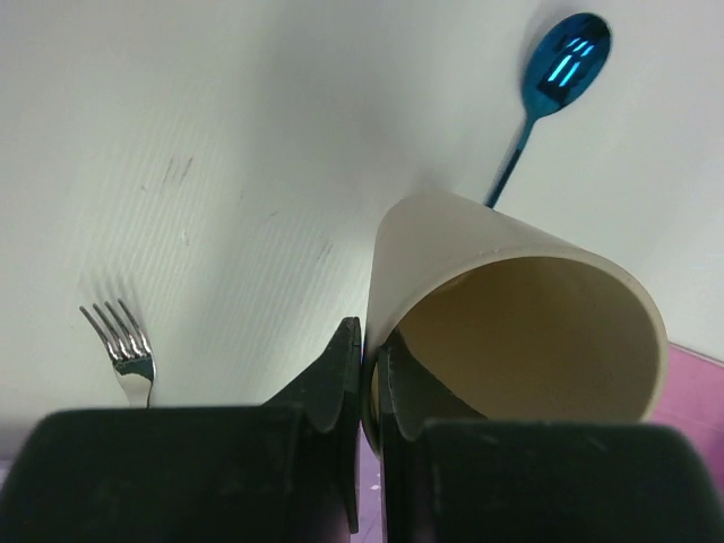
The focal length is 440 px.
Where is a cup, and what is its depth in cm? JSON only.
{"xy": [539, 330], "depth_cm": 17.5}
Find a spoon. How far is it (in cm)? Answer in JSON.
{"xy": [569, 57], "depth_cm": 23.7}
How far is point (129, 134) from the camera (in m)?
0.232
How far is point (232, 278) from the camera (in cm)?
26.2
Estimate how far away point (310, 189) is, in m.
0.253
